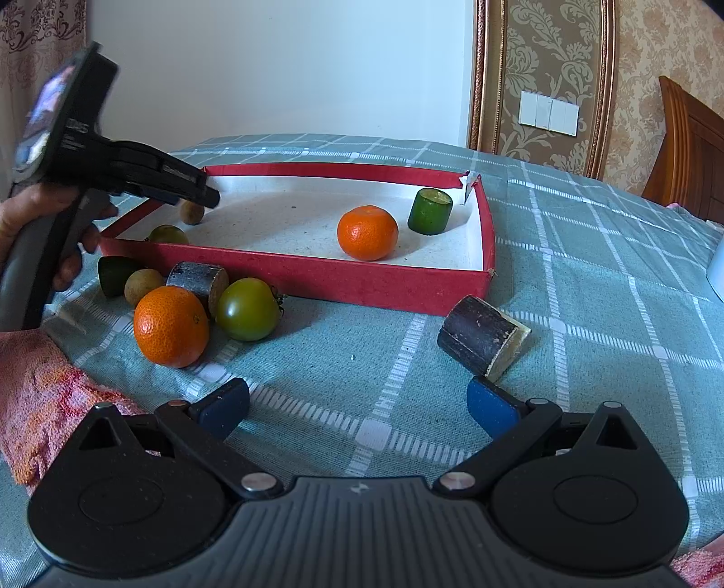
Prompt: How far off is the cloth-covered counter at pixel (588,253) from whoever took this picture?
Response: 271 millimetres.

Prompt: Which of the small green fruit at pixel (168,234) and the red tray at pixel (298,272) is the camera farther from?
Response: The small green fruit.

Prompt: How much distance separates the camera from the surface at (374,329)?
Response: 192 millimetres.

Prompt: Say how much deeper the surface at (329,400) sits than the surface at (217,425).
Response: 54 millimetres.

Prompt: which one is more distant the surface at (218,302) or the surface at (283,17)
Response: The surface at (283,17).

